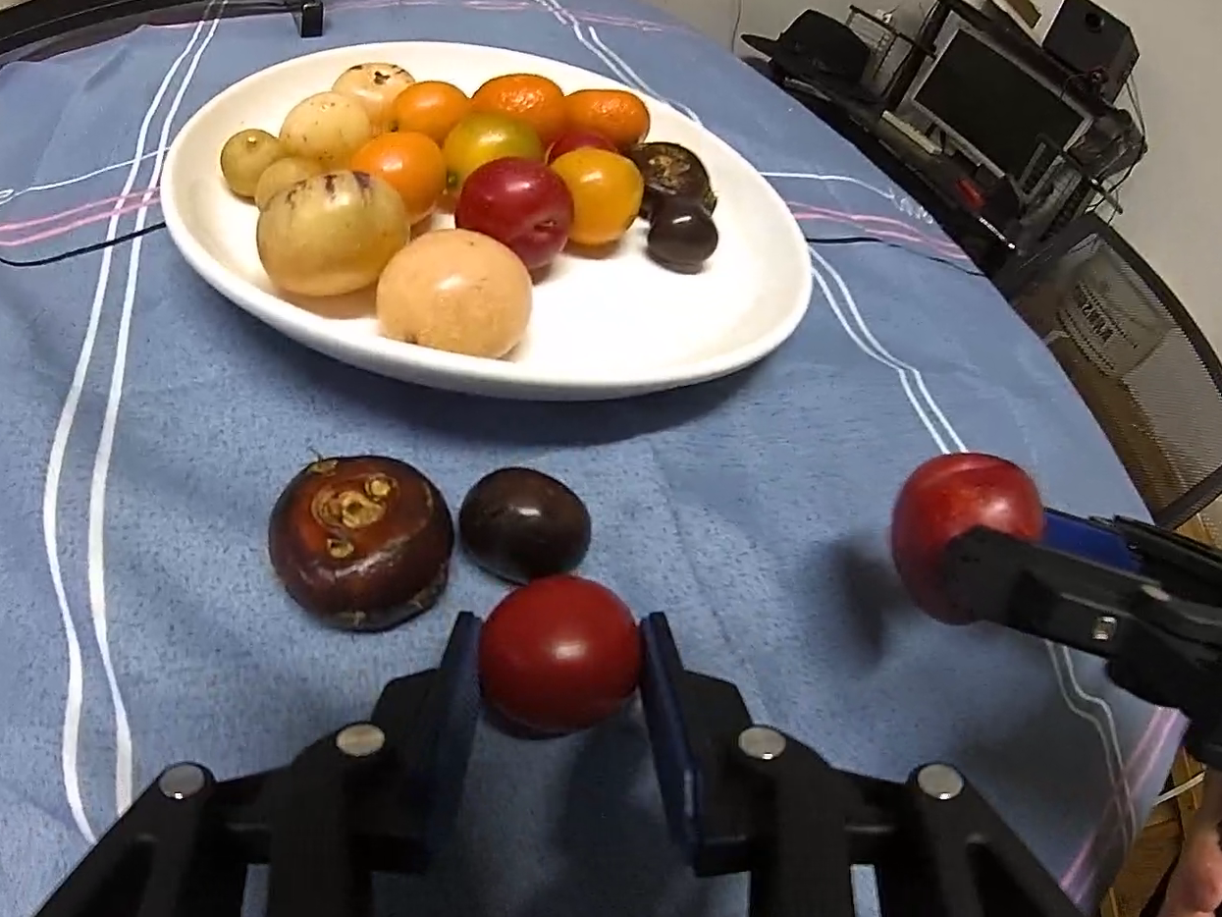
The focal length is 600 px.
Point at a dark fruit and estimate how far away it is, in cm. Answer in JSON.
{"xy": [525, 524], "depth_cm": 13.2}
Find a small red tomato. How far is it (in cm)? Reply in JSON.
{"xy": [559, 652], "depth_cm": 10.6}
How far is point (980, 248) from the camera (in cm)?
81.3
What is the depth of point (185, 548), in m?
0.122
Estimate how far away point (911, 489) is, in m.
0.122
